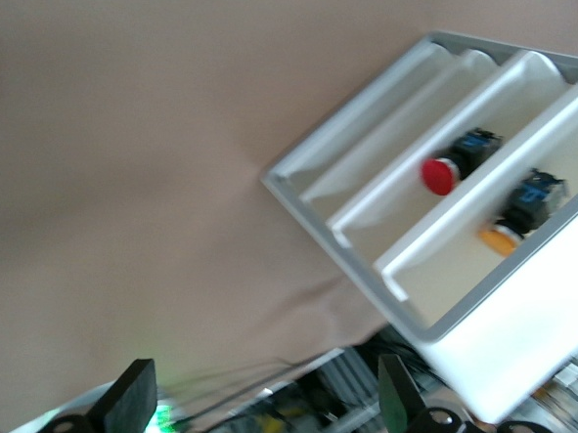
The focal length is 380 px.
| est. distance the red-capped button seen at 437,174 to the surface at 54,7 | 353 mm |
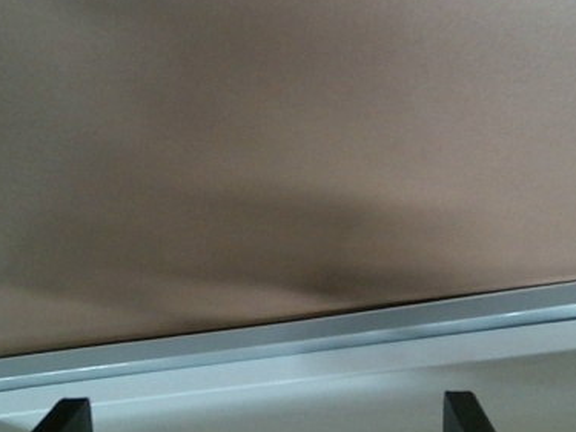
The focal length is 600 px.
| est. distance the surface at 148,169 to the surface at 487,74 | 107 mm |
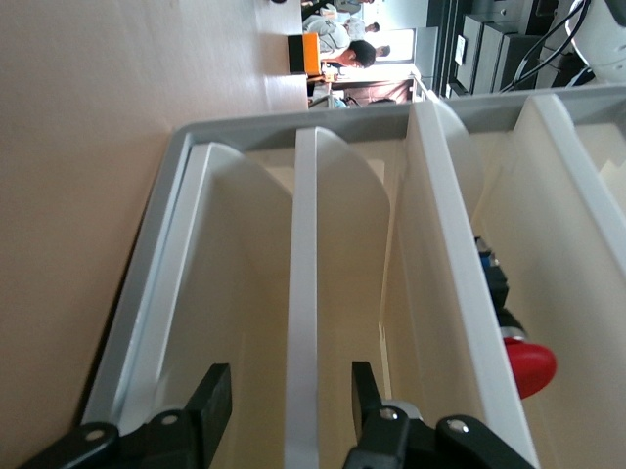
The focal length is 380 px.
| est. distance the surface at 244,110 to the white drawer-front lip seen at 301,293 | 314 mm |
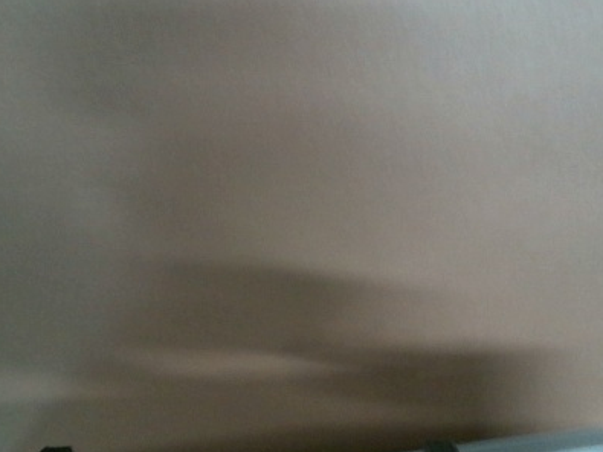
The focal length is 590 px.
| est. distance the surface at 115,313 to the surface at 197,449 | 73 mm |
